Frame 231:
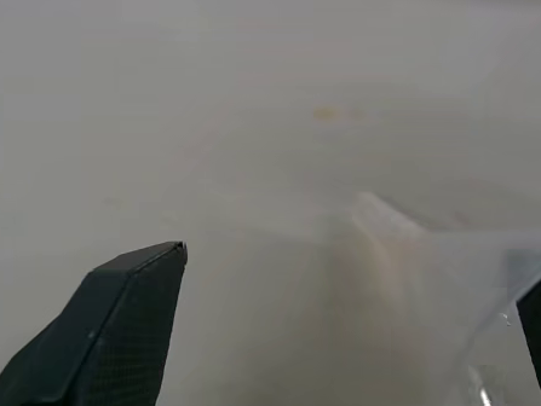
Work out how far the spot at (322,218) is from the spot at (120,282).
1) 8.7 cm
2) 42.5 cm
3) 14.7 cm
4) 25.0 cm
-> 1
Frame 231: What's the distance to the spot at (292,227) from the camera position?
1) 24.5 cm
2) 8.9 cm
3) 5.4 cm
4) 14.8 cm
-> 4
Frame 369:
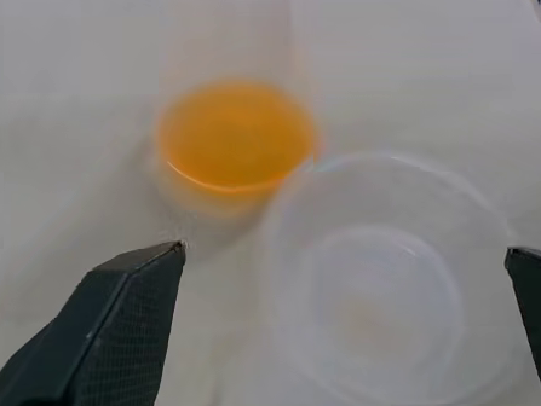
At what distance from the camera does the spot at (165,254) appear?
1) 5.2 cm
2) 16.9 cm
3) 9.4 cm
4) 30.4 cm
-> 3
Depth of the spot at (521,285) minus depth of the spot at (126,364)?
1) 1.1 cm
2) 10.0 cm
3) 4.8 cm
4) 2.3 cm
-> 4
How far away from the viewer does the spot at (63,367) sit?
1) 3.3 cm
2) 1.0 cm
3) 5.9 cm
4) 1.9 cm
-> 3
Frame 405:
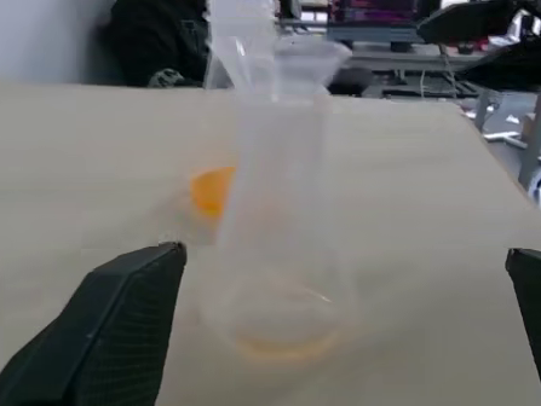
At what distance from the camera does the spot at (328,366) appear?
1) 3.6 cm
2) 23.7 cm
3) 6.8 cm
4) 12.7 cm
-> 2
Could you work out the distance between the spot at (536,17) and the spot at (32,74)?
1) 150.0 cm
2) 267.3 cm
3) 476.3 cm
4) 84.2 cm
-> 4
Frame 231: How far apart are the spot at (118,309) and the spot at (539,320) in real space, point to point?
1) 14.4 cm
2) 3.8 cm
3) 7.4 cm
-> 3
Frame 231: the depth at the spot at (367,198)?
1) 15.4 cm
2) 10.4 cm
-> 1
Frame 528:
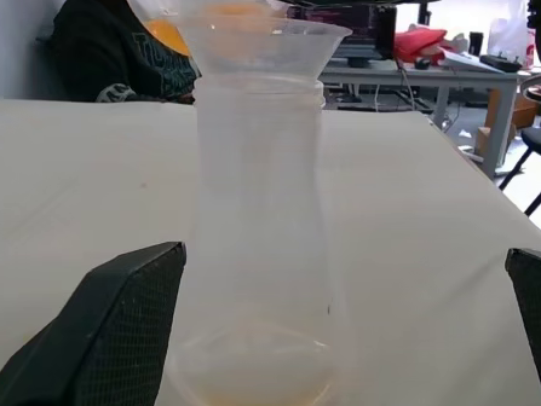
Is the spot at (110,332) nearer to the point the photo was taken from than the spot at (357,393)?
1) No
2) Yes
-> 2
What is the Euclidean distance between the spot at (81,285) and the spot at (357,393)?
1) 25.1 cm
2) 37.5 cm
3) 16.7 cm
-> 3
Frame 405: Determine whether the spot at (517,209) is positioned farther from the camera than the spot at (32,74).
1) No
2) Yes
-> 1
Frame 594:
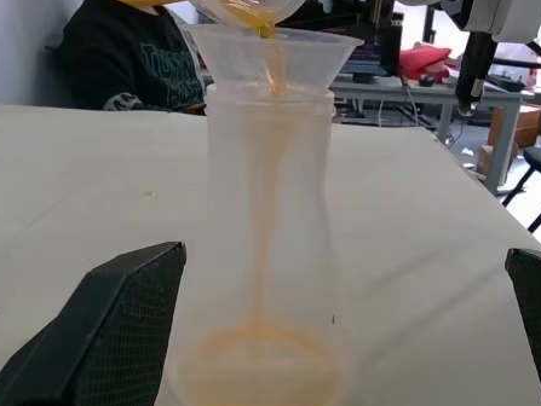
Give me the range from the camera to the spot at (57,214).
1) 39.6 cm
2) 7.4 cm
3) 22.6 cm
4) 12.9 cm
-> 1
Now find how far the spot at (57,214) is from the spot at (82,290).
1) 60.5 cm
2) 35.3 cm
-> 2
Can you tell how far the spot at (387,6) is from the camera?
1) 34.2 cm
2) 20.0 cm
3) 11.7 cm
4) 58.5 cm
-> 2
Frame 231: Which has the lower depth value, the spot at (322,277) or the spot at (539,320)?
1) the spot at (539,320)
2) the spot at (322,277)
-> 1
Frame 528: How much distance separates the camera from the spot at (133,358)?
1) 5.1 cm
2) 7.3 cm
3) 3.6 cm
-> 2
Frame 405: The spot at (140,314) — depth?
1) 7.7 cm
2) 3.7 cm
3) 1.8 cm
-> 1
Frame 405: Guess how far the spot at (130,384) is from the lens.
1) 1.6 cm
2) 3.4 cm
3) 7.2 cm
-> 3
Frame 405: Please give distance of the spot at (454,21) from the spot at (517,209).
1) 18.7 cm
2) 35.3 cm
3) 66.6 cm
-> 1
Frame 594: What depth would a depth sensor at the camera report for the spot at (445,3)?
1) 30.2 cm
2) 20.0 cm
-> 2
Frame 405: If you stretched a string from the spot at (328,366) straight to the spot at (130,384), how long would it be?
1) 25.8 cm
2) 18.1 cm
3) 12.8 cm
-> 2
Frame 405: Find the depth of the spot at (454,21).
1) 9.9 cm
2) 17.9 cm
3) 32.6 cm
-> 3
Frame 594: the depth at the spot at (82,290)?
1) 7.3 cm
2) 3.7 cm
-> 1
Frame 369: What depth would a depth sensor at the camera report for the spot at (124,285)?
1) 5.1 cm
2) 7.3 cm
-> 2
